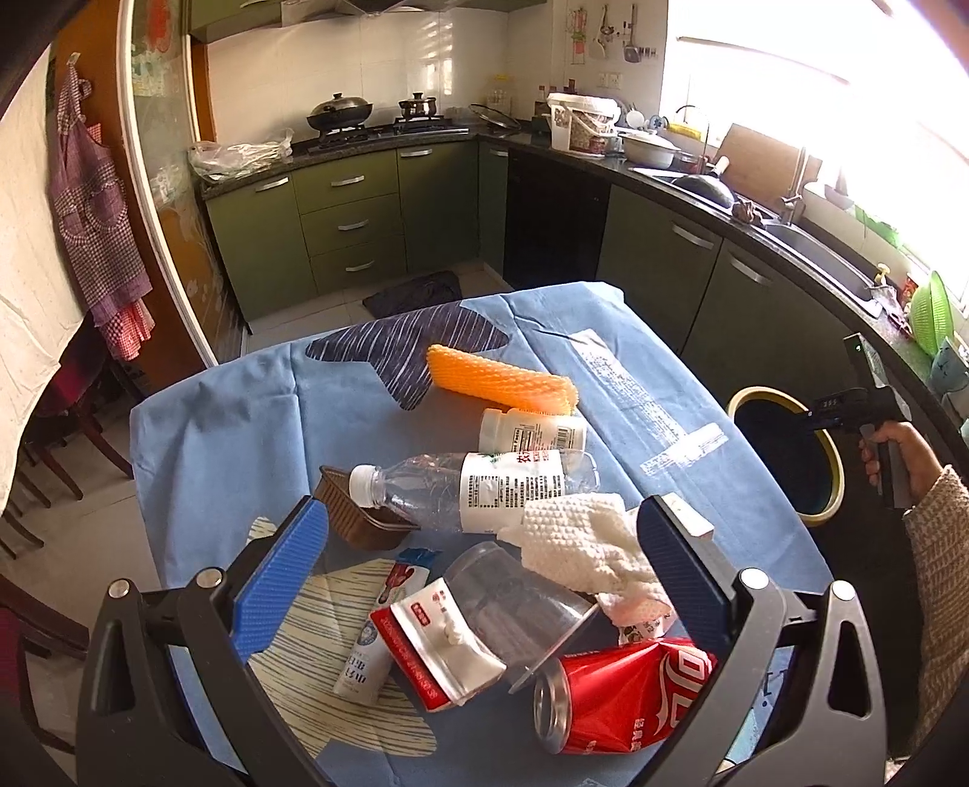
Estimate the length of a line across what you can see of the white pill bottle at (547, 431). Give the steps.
Actual size ≈ 8.5 cm
Edge pixels: (480, 430), (586, 433)
Apparent size = √((586 − 480)² + (433 − 430)²) = 106 px
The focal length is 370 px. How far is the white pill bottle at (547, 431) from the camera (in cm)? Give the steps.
Depth = focal length × actual size ÷ apparent size = 370 × 8.5 ÷ 106 = 29.7 cm
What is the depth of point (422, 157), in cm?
143.2
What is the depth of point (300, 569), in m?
0.088
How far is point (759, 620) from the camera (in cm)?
4.9
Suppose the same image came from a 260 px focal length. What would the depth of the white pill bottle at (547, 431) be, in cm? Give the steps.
Depth = focal length × actual size ÷ apparent size = 260 × 8.5 ÷ 106 = 20.8 cm
